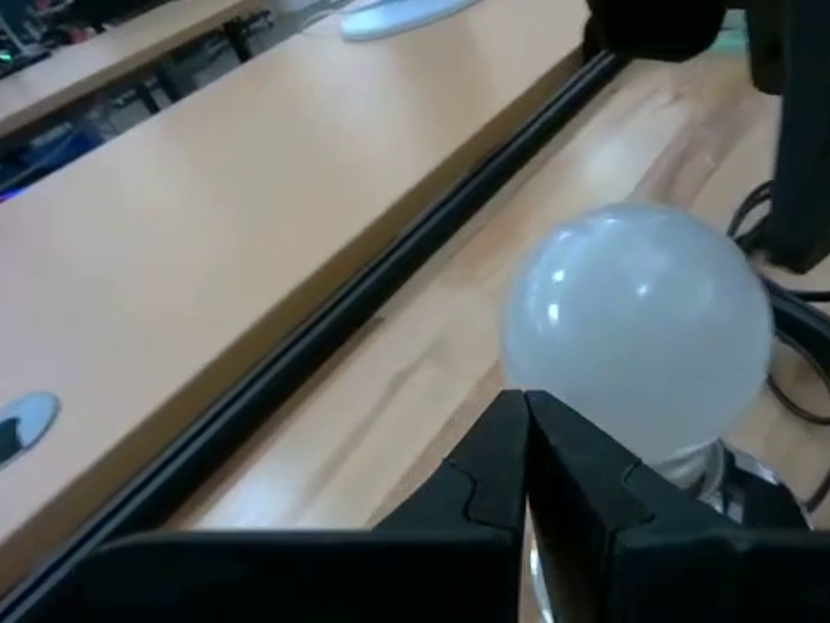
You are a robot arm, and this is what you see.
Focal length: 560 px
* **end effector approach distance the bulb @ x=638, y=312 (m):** 0.010
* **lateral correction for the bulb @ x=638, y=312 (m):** 0.023 to the right
